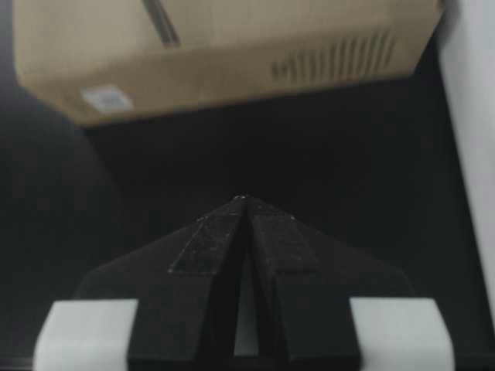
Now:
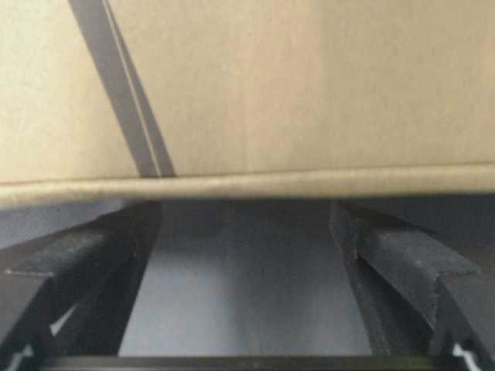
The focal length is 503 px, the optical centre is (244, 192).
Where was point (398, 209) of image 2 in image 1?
[329, 105]
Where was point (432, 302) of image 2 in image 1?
on the gripper
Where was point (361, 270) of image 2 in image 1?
on the gripper
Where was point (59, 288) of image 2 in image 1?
on the gripper
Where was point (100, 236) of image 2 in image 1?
on the gripper
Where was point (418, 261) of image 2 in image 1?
on the gripper
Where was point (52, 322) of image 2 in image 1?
on the gripper
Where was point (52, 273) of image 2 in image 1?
on the gripper
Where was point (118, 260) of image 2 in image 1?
on the gripper
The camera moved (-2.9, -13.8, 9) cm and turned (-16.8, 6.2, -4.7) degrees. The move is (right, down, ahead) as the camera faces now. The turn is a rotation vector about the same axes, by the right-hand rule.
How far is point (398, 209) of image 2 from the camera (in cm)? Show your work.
Match in image 1: (329, 105)
Lens distortion: small
Without the rotation = (329, 105) rotated by (16.8, -6.2, 4.7) degrees = (293, -52)
Disparity in y = -52 - 209 = -261 px
Pixels from centre = -52 - 192 = -244 px
Depth = (focal length · move down - pixels from centre · move ahead) / disparity = (503 · (-13.8) - (-244) · 9) / (-261) = (-6941.4 - (-2196)) / (-261) = -4745.4 / (-261) = 18.2 cm
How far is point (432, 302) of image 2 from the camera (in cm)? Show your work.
Match in image 1: it moves with the camera, so can't triangulate
Depth by eye ≈ 8.9 cm
